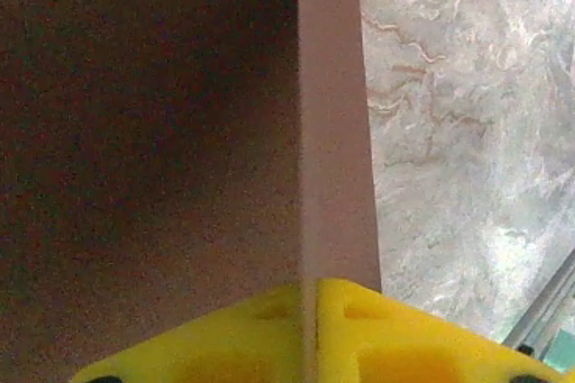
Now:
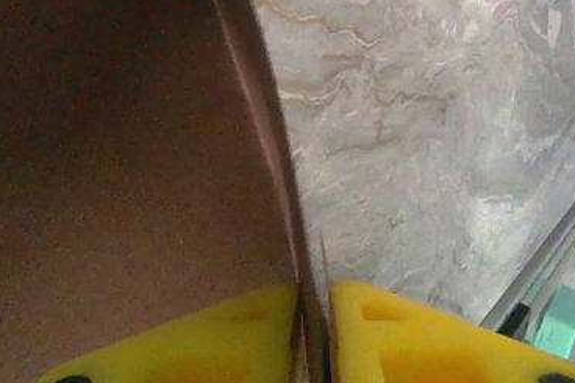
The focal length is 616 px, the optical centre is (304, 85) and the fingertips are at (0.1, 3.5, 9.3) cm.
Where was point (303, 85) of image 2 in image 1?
[375, 92]
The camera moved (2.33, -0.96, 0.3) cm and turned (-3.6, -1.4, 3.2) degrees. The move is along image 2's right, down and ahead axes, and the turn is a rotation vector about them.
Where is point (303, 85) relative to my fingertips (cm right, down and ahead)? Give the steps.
Same point in image 1: (375, 92)
Lens distortion: small
Corrected for the turn = (375, 92) rotated by (3.6, 1.4, -3.2) degrees = (390, 49)
Disparity in x = 390 − 303 = 87 px
Pixels from centre = 390 − 304 = 86 px
Depth = (focal length × move right − pixels from centre × move ahead) ÷ disparity = (616 × 2.33 − 86 × 0.3) ÷ 87 = (1435.28 − 25.8) ÷ 87 = 1409.48 ÷ 87 = 16.2 cm
Right of the camera = (x − centre x) × depth ÷ focal length = (303 − 304) × 16.2 ÷ 616 = 0.0 cm
Down from the camera = (y − centre y) × depth ÷ focal length = (85 − 85) × 16.2 ÷ 616 = 0.0 cm
From the fingertips = (right, down, depth) − fingertips = (0.0, 0.0, 16.2) − (0.1, 3.5, 9.3) = (-0.1, -3.5, 6.9) cm
Would closing now pinch that exact spot? no
